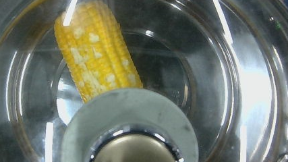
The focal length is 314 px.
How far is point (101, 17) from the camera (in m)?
0.23
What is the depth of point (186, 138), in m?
0.16
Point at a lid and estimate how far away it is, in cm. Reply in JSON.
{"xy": [228, 82], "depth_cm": 25.1}
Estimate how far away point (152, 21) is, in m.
0.26
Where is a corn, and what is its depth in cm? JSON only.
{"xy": [96, 51], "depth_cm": 22.7}
